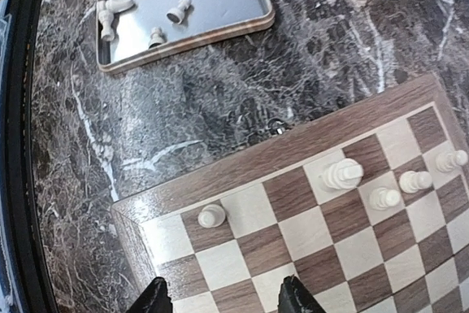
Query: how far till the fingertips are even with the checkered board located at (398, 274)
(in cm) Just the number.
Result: 4.6
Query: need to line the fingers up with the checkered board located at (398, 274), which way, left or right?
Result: right
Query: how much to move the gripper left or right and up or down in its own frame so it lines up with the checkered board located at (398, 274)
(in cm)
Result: right 12.7; down 6.6
